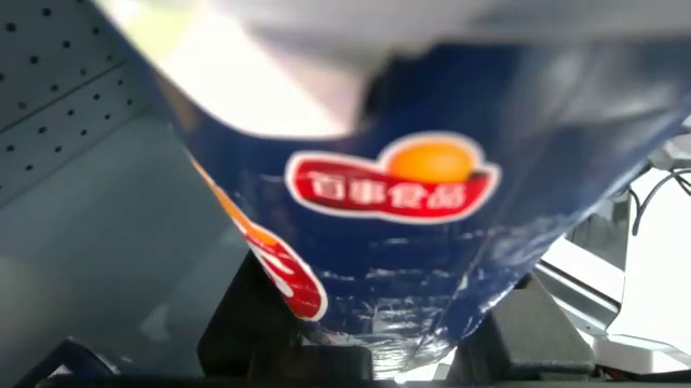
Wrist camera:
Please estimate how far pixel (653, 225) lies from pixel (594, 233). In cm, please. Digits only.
7.6
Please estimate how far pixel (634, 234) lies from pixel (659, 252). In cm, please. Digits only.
2.8
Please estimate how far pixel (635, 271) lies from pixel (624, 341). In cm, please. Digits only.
7.8
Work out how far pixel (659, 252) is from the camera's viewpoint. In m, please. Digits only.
0.374
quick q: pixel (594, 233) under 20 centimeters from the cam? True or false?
False
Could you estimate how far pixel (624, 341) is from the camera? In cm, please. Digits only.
32.6
